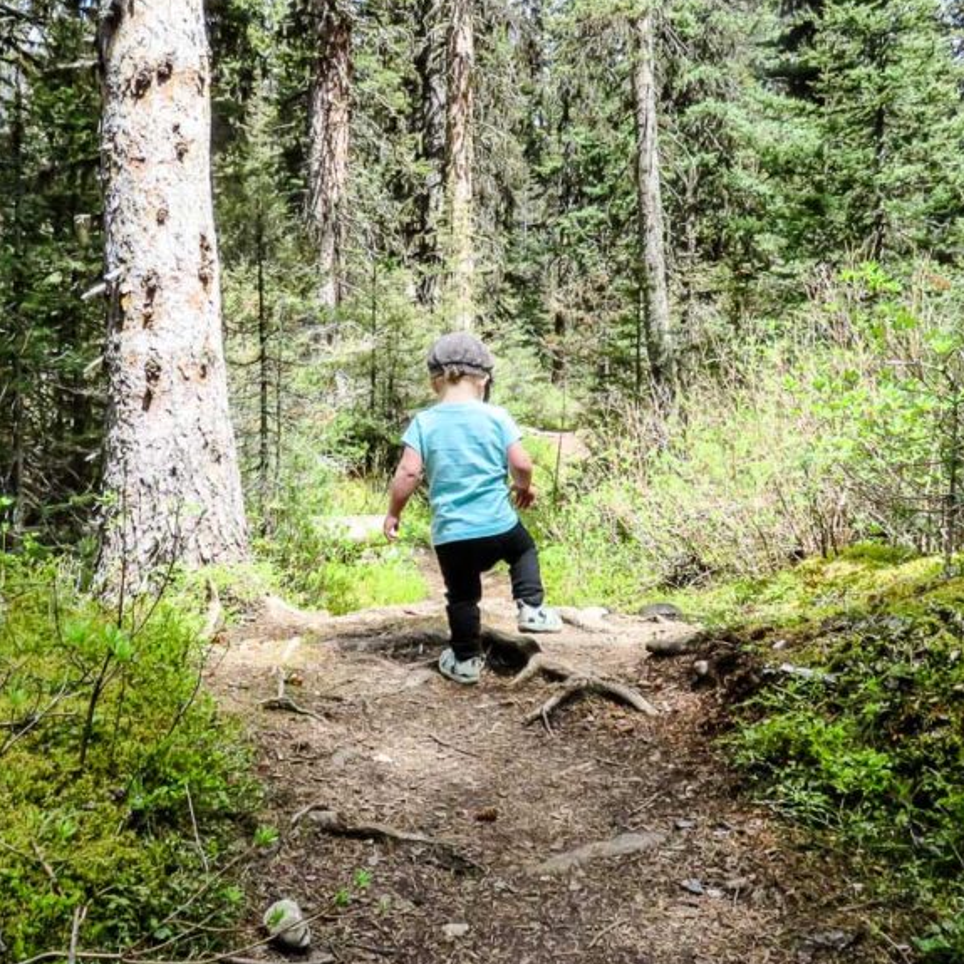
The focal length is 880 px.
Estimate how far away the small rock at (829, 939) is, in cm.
254.7
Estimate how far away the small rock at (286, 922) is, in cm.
261.5
